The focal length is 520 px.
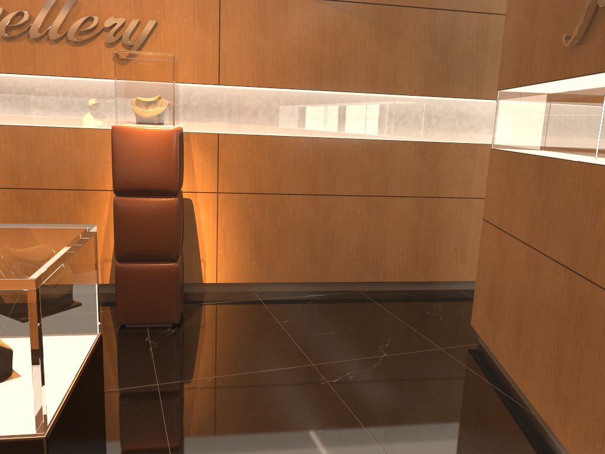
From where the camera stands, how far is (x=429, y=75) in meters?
4.71

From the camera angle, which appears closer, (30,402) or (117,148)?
(30,402)

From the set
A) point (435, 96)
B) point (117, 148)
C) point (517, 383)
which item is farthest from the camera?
point (435, 96)

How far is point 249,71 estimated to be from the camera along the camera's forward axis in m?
4.45

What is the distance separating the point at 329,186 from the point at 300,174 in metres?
0.29

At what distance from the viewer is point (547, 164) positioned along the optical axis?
9.31 feet

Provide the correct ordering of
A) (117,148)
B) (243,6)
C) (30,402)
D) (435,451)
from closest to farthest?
(30,402) → (435,451) → (117,148) → (243,6)

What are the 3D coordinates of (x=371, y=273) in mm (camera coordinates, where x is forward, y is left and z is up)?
(5002, -663, -448)

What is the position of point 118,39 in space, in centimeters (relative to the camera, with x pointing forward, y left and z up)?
(423, 149, 151)

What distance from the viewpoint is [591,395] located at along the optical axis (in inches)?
90.4

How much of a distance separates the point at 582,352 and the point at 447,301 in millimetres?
2495

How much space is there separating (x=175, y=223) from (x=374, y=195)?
1924 mm

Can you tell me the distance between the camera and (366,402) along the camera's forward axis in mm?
3042

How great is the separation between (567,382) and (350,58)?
3136 millimetres

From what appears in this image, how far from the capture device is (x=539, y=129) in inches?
117

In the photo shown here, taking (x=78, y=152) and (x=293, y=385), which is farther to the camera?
(x=78, y=152)

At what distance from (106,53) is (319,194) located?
84.0 inches

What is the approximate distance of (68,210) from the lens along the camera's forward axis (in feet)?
14.6

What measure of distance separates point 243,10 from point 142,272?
2287mm

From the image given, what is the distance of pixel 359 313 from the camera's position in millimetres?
4476

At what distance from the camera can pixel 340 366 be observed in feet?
11.4

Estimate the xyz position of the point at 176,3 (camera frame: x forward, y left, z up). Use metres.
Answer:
(4.26, 1.02, 1.82)

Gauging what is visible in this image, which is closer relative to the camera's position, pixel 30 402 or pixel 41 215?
pixel 30 402
